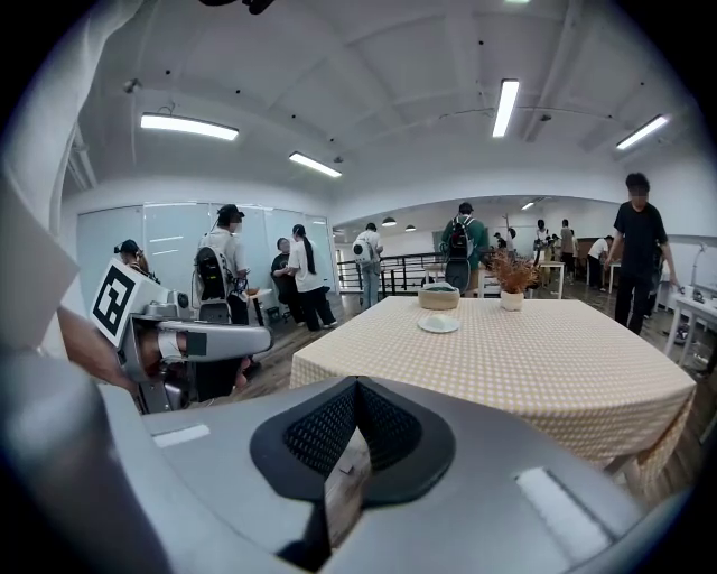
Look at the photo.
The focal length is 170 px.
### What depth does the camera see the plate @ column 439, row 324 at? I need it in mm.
approximately 586 mm

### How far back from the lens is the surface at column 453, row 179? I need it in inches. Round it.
approximately 117 in

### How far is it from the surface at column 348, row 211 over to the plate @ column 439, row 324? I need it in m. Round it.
approximately 4.33 m

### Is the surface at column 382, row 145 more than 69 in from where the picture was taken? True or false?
true

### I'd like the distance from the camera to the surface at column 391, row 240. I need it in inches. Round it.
approximately 278 in

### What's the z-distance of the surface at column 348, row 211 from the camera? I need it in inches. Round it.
approximately 168 in

